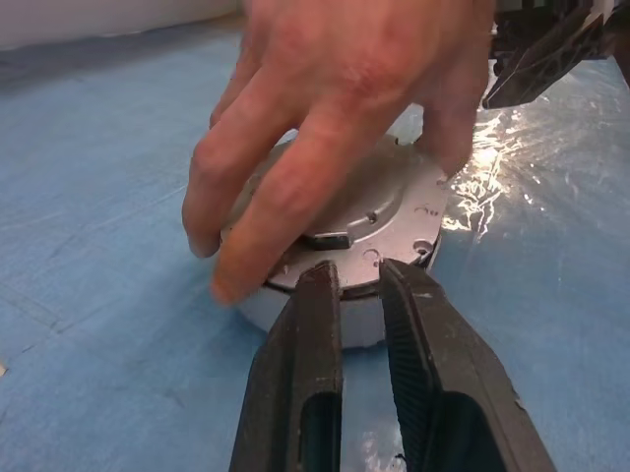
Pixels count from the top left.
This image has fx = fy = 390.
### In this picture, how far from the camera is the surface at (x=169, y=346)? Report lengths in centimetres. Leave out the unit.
14.5

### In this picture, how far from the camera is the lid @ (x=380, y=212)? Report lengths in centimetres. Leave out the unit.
13.8

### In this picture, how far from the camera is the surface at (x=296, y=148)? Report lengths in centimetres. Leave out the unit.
11.2

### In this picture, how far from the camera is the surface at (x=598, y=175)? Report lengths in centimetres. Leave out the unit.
26.9

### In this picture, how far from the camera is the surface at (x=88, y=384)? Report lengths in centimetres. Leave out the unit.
13.2

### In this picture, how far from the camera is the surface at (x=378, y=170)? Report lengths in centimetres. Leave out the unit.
15.5

